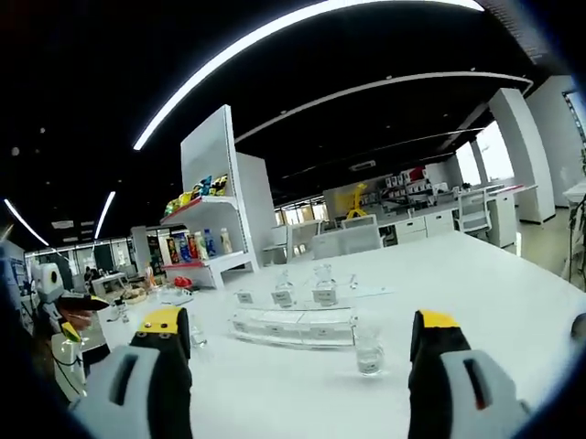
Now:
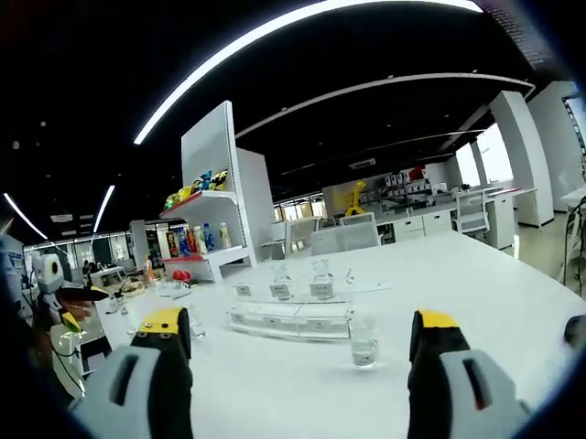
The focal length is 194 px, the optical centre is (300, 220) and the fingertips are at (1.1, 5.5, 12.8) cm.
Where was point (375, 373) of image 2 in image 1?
[381, 382]
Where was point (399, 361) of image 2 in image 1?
[404, 369]
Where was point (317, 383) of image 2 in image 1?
[320, 391]
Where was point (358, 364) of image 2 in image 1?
[363, 372]
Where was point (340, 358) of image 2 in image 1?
[344, 366]
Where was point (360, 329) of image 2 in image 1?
[365, 337]
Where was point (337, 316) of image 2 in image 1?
[341, 323]
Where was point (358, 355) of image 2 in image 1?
[363, 364]
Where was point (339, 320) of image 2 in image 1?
[343, 326]
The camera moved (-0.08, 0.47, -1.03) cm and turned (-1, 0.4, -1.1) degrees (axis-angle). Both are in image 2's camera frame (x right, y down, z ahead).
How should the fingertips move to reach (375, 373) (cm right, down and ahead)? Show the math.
In image 1: (381, 382)
Lens distortion: too large to triangulate
Estimated depth ≈ 21.1 cm
Right of the camera ≈ 11.5 cm
Down from the camera ≈ 23.5 cm
From the fingertips = (right, down, depth) - fingertips = (11.5, 23.5, 21.1) - (1.1, 5.5, 12.8) = (10.4, 18.0, 8.3) cm
Is that point where the fingertips would close? no
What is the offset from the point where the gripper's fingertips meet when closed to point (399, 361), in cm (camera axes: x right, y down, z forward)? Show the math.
In image 1: (404, 369)
Lens distortion: too large to triangulate
Estimated depth ≈ 21.8 cm
Right of the camera ≈ 15.8 cm
Down from the camera ≈ 22.7 cm
From the fingertips = (right, down, depth) - fingertips = (15.8, 22.7, 21.8) - (1.1, 5.5, 12.8) = (14.7, 17.2, 9.0) cm
Is that point where the fingertips would close? no
